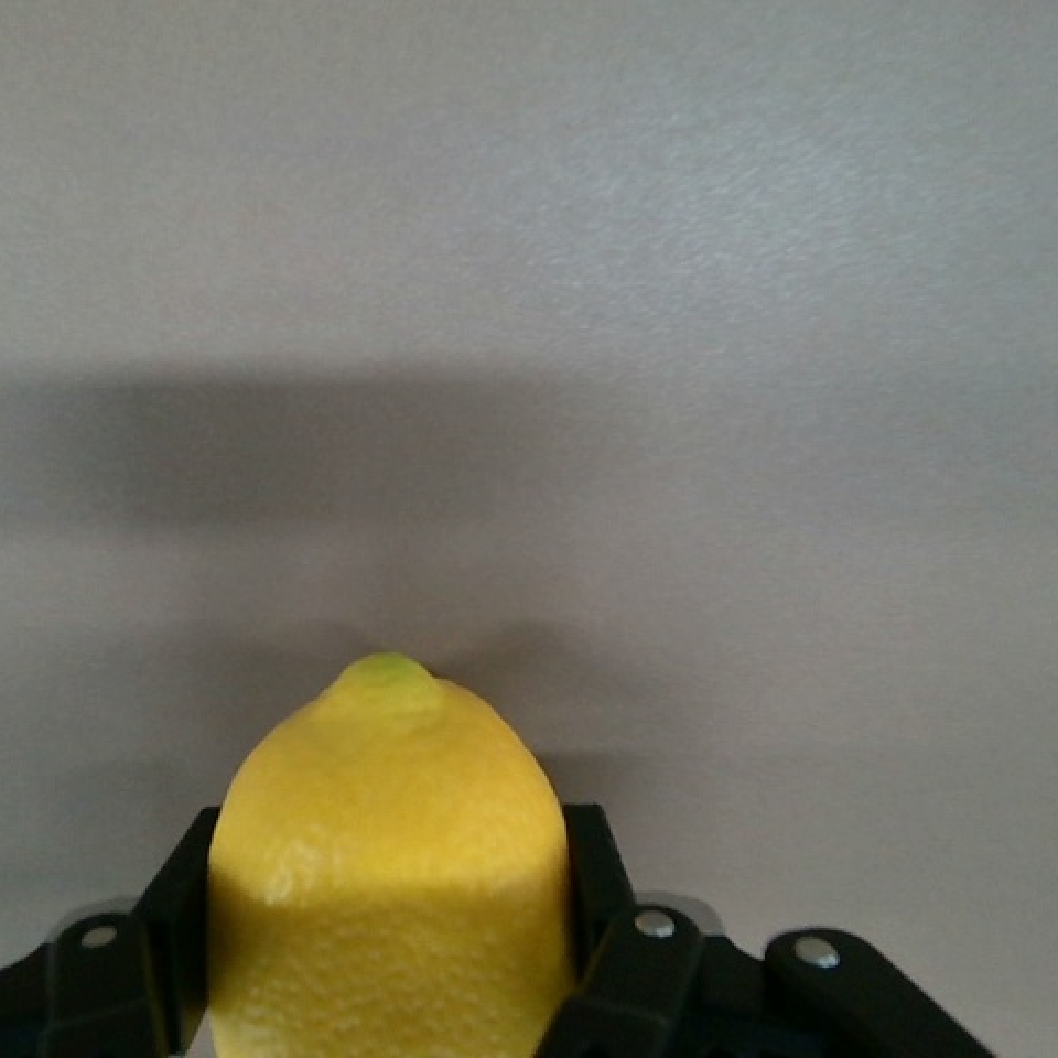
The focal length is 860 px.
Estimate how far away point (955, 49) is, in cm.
14.1
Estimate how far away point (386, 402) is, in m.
0.157
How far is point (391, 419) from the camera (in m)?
0.158
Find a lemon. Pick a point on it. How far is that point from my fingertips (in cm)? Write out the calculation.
Where the fingertips would meet: at (401, 843), depth ≈ 16.4 cm
Lemon: at (391, 858), depth ≈ 12.3 cm
Ahead = object depth - fingertip depth = 12.3 - 16.4 = -4.1 cm
Right of the fingertips ≈ 0.1 cm
Down from the fingertips ≈ -1.3 cm
Straight-line distance = √(ahead² + right² + down²) = √((-4.1)² + 0.1² + (-1.3)²) = 4.3 cm
